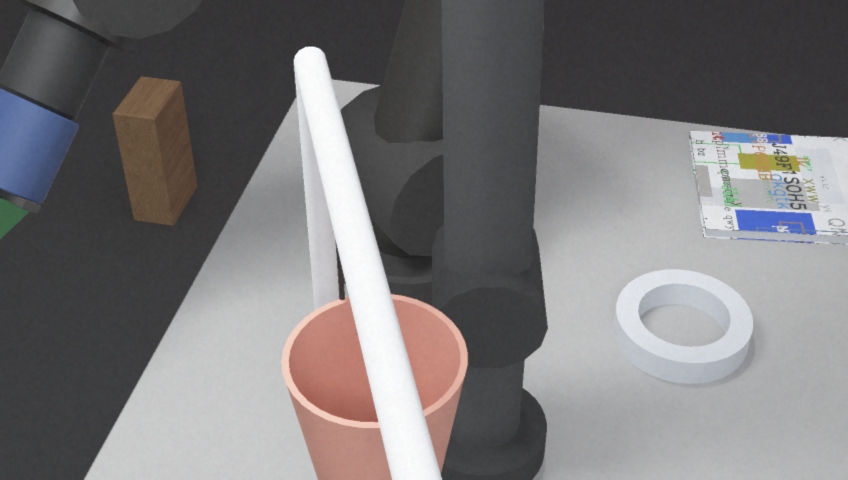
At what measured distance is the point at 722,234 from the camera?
1090 mm

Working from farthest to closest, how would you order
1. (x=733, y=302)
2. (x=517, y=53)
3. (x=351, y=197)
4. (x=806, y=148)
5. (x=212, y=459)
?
(x=806, y=148)
(x=733, y=302)
(x=212, y=459)
(x=517, y=53)
(x=351, y=197)

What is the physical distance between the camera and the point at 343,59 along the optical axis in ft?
10.081

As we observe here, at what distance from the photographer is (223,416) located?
927 mm

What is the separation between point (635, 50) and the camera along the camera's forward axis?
3106mm

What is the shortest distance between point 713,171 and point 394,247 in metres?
0.346

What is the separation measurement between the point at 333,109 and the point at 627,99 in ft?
8.255

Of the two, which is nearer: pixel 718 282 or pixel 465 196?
pixel 465 196

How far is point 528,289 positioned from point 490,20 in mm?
192

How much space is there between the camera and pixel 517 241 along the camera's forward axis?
0.736m

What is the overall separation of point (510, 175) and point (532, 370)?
0.305 m

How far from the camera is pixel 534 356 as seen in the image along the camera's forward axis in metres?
0.977

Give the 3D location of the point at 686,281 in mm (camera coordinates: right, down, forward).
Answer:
(225, 36, 1011)

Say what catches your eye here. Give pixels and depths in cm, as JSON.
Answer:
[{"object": "cup", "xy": [345, 388], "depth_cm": 55.1}]

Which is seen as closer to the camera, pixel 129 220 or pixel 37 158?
pixel 37 158

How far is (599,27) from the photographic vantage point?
319.7 cm

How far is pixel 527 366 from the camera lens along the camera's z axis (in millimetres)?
968

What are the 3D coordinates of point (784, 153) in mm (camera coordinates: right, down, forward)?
(359, -86, 1175)
